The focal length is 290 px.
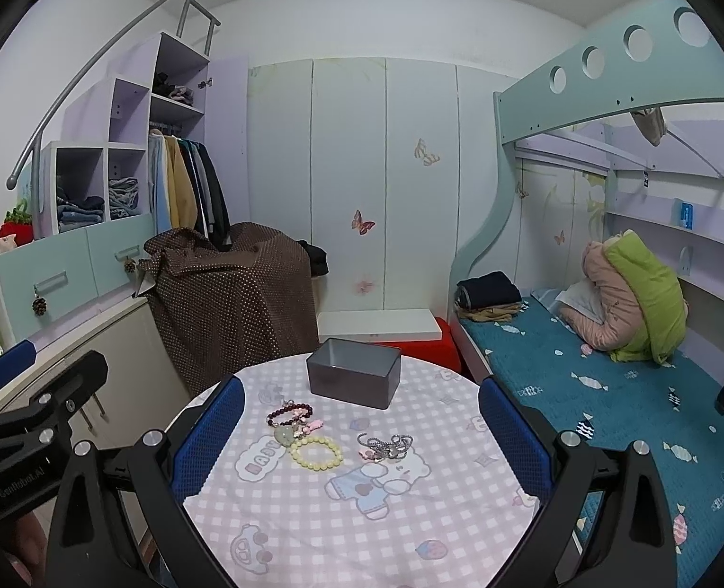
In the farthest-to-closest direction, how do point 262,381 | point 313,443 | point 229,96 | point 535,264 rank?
1. point 535,264
2. point 229,96
3. point 262,381
4. point 313,443

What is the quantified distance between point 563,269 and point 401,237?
1.08 meters

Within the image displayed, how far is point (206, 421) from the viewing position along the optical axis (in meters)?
0.08

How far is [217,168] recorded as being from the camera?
1325mm

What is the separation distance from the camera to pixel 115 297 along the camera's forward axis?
759mm

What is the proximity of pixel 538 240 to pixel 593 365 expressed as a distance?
86.4cm

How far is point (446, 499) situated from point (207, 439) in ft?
1.04

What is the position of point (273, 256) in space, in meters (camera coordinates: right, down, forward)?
(-0.311, -0.133, 0.999)

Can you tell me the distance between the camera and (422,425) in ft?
1.33

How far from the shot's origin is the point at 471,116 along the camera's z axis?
1299mm

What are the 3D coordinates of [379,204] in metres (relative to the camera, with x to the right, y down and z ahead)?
(0.089, -0.471, 1.482)

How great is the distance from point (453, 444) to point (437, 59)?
68.98 inches

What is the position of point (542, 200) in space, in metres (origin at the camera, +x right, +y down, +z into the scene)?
(1.060, -0.553, 1.421)

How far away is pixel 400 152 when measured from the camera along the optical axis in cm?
138.9

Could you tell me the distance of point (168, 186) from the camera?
0.94 m

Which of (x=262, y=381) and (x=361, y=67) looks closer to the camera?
(x=262, y=381)

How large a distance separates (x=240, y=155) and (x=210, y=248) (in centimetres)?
55.8

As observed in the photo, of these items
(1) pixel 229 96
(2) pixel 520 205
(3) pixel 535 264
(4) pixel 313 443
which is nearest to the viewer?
(4) pixel 313 443

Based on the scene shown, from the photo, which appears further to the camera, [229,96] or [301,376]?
[229,96]

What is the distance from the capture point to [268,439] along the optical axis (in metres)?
0.38

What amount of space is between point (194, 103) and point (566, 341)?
2285 millimetres

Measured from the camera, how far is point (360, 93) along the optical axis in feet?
4.21

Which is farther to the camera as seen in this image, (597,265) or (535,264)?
(535,264)
